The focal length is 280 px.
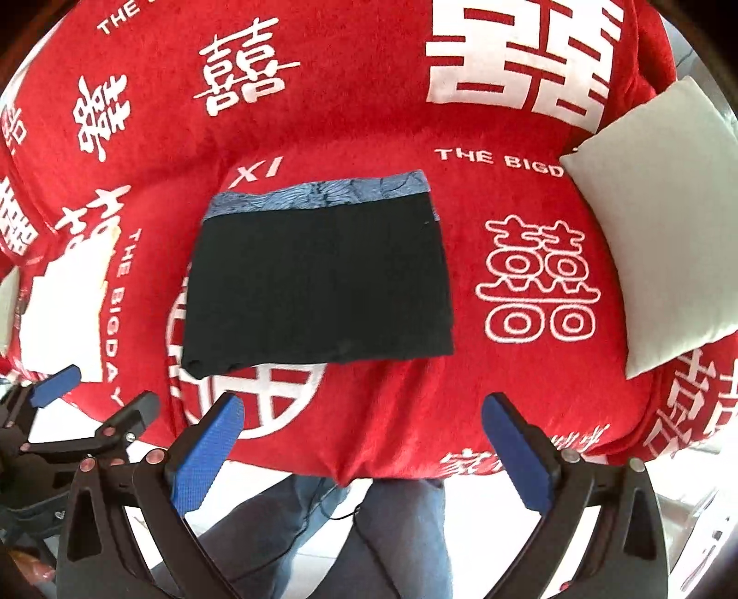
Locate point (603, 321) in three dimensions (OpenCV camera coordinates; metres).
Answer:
(0.322, 0.011, 0.273)

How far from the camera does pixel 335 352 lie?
240 millimetres

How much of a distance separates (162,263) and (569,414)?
2.128ft

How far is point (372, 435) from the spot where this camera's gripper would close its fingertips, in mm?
186

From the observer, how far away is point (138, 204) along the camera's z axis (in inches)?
17.09

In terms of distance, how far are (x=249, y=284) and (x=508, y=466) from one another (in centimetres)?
25.9

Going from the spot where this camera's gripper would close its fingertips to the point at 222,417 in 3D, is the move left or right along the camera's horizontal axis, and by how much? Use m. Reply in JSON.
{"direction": "left", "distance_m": 0.057}

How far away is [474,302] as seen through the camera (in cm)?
29.9

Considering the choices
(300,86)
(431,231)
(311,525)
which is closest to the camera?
(431,231)

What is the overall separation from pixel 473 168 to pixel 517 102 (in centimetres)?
14.9

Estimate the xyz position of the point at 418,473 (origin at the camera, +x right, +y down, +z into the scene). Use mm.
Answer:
(71, 200, 306)

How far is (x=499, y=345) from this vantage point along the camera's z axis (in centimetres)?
28.5

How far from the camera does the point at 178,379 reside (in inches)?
13.60

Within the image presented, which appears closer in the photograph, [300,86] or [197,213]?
[300,86]

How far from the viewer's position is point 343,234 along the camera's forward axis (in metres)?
0.265

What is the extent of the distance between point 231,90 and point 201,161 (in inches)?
6.76

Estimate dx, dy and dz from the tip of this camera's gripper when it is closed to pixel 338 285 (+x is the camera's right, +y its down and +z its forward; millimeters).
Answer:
(-22, -61, 124)

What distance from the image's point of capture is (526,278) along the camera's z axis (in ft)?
0.978

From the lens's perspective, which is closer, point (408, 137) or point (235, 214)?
point (235, 214)

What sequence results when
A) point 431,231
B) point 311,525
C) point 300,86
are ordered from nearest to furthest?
1. point 431,231
2. point 300,86
3. point 311,525

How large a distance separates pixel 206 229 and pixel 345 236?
0.161 metres

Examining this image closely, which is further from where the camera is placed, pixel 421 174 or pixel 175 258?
pixel 175 258

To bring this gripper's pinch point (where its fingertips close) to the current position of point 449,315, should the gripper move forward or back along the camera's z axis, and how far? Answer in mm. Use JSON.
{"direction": "forward", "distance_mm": 102}

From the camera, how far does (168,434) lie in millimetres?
341

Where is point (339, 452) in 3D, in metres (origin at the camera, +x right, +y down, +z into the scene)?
(-0.026, 0.159, 0.294)

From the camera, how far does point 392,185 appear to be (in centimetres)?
25.9

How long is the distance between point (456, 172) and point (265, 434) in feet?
1.427
